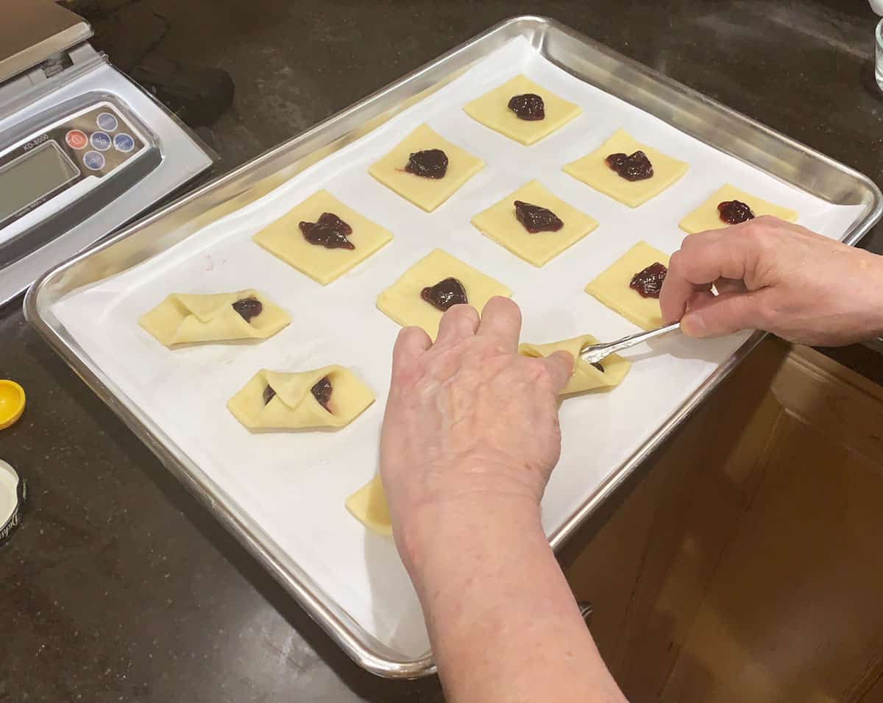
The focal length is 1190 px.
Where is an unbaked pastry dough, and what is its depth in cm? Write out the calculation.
Location: (210, 318)
Edges: (137, 322), (288, 316)
Size in pixels = √((288 − 137)² + (322 − 316)²) = 151 px
Physical size ≈ 8.0 cm
Distance from the camera = focal length × physical size / size in pixels = 1190 × 8.0 / 151 = 63.0 cm
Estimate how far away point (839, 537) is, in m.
0.740
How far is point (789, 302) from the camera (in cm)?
57.3
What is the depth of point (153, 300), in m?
0.654
